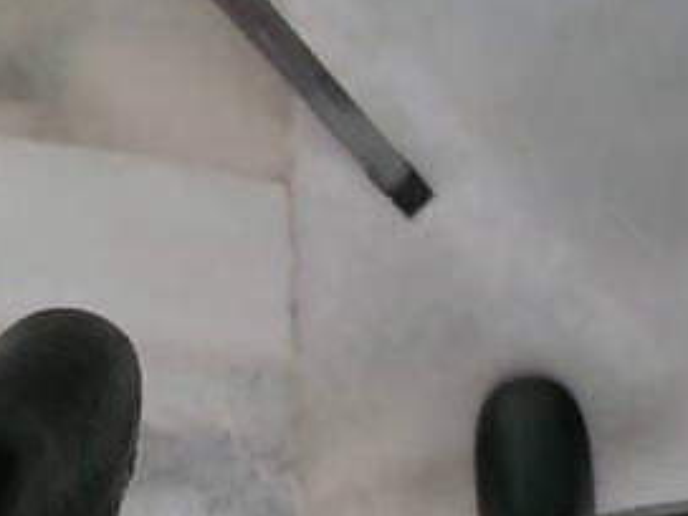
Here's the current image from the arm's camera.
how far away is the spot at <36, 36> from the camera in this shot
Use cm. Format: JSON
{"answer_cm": 61.0}
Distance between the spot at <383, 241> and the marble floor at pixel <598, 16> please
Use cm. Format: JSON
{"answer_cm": 17.9}
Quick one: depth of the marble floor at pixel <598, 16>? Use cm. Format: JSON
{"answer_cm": 58.6}
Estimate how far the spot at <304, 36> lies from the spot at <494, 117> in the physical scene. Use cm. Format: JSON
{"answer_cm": 11.9}
